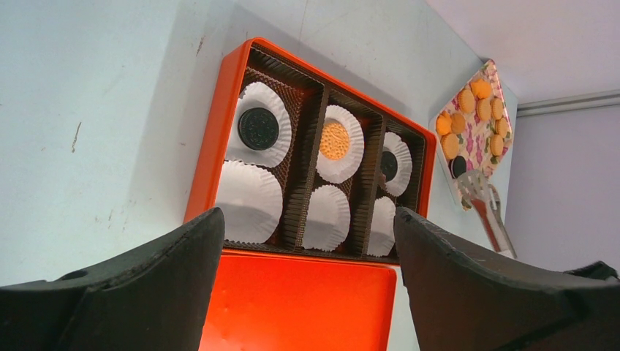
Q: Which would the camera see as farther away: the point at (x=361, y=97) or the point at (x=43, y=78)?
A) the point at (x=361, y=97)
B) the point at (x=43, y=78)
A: A
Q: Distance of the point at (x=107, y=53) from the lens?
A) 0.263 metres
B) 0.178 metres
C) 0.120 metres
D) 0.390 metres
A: A
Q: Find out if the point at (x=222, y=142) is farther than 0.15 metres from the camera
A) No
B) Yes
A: B
